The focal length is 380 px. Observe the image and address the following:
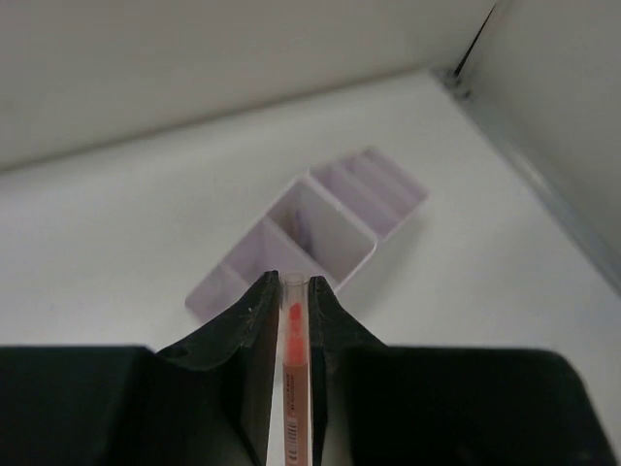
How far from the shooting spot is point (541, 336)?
1.507 feet

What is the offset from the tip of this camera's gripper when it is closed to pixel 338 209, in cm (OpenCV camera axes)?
(3.4, -4.4, 20.0)

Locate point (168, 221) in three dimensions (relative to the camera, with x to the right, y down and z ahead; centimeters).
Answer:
(-15.7, -1.9, 43.1)

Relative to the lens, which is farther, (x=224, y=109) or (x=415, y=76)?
(x=415, y=76)

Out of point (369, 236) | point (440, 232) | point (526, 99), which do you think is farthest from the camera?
point (526, 99)

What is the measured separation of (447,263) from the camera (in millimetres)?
479

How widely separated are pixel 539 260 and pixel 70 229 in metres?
0.582

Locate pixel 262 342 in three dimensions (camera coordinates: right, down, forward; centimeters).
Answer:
(-1.1, 2.6, 9.4)

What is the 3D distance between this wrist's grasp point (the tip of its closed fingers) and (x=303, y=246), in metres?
0.262

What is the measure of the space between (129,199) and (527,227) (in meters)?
0.524

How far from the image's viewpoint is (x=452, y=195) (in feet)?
1.737

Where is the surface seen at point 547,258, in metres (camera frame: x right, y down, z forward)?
(0.330, 0.027, 0.513)

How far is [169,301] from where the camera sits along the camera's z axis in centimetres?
39.3

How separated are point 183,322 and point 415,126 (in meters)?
0.430

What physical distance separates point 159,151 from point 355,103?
292 mm

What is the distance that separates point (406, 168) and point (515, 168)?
18.8 cm

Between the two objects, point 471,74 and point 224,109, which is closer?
point 224,109

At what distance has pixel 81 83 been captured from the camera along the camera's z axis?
39.3cm

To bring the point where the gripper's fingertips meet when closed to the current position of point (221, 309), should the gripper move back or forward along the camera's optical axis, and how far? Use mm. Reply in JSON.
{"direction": "forward", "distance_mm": 196}

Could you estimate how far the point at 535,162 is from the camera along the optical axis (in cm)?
60.8

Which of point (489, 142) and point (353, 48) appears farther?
point (489, 142)

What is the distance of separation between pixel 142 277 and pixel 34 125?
0.670 feet

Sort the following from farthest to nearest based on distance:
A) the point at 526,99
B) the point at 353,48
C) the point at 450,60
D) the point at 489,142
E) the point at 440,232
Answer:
the point at 450,60
the point at 526,99
the point at 489,142
the point at 353,48
the point at 440,232

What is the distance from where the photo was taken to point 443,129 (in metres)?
0.584

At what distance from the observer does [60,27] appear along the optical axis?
33.7 centimetres

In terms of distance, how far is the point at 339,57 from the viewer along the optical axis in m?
0.555

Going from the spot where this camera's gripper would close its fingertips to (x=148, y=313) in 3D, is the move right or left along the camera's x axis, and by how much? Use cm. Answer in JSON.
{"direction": "left", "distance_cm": 15.5}
